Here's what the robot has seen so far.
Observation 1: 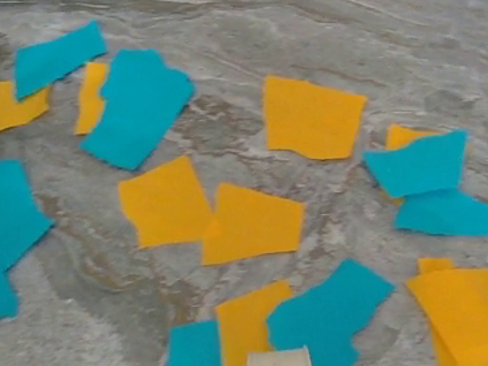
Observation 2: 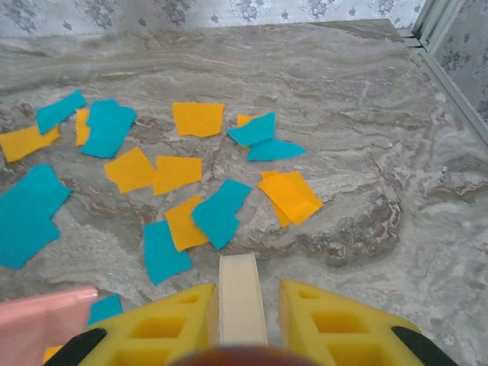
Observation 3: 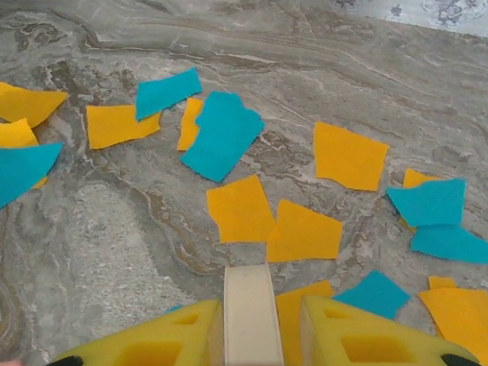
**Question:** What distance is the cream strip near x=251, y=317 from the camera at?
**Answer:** ~9.7 centimetres

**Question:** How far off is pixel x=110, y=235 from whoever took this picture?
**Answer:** ~28.0 centimetres

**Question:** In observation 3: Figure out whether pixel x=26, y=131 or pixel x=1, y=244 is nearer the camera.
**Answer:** Pixel x=1, y=244

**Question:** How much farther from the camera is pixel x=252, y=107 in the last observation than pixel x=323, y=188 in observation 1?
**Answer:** 4.6 centimetres

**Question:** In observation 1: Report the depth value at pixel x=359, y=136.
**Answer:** ~32.4 centimetres

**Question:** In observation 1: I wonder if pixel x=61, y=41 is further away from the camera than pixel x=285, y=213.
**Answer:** Yes

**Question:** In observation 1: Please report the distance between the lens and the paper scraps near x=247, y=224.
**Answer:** ~29.3 centimetres

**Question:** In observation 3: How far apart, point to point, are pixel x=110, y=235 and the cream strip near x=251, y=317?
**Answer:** ~20.9 centimetres

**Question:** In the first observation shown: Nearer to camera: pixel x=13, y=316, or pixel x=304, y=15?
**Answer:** Pixel x=13, y=316

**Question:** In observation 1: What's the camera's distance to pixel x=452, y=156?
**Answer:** ~30.3 centimetres

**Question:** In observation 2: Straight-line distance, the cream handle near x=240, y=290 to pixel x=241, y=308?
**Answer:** ~0.7 centimetres

